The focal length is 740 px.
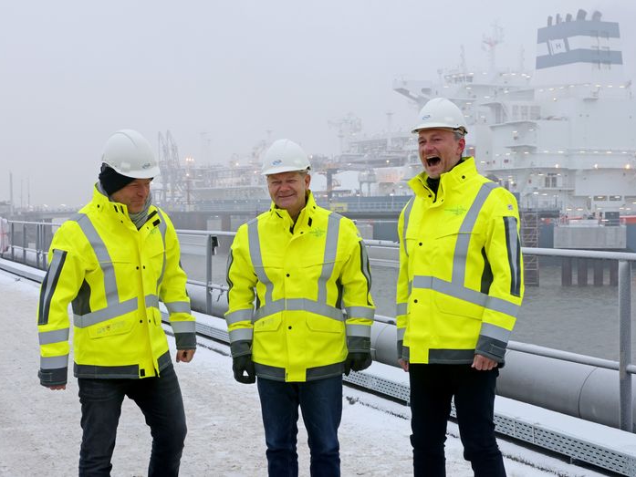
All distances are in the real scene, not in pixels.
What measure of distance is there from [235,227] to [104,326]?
225ft

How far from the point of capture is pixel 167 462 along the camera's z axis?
3.25 m

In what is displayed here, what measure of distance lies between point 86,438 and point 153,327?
0.52 meters

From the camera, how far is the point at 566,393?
4741 mm

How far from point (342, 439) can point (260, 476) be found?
2.49 ft

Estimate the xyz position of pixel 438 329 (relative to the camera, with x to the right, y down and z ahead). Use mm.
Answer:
(503, 381, 3071)

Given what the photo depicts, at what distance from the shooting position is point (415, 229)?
325 cm

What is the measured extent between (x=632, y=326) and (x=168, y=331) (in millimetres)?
5580

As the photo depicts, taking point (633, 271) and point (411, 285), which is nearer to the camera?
point (411, 285)

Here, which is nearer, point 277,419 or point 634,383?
point 277,419

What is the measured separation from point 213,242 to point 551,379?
5.31m

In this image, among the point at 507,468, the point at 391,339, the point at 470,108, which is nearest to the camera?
the point at 507,468

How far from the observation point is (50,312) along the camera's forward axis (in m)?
2.99

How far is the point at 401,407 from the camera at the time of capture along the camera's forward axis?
5.33 meters

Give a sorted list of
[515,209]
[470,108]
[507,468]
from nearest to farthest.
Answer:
[515,209]
[507,468]
[470,108]

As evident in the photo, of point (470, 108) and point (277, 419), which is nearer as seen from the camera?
point (277, 419)

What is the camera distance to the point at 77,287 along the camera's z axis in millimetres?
3030

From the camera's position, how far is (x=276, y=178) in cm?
328

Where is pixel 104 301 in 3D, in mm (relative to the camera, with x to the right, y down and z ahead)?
(-897, 265, 3097)

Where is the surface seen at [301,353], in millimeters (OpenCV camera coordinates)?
(-71, 498, 3192)

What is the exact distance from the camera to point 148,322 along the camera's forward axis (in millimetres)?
3180

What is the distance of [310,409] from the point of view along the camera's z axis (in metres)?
3.22

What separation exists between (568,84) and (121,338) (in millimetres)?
55047
